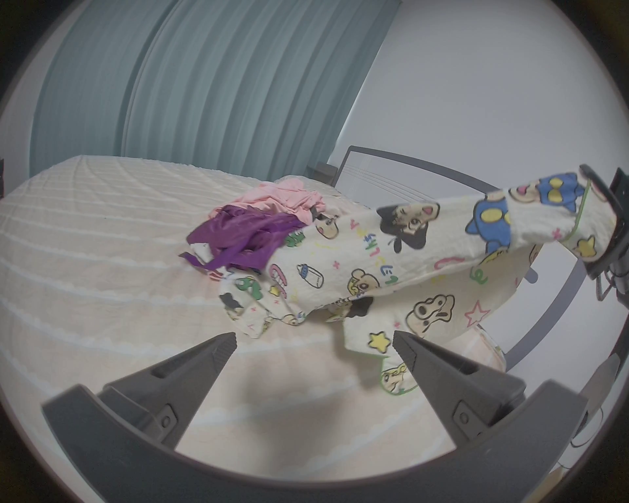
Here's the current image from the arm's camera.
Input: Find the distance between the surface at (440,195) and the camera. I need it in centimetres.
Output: Looks like 60.4 centimetres.
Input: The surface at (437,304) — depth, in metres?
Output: It's roughly 0.144 metres from the lens.
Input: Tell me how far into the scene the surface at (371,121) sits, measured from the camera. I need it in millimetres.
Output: Looks like 1021 millimetres.
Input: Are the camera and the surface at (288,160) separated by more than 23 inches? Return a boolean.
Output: True
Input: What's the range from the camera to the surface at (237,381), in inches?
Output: I'd estimate 6.0 inches.
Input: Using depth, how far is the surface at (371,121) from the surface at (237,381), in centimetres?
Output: They're about 149.3 centimetres apart.
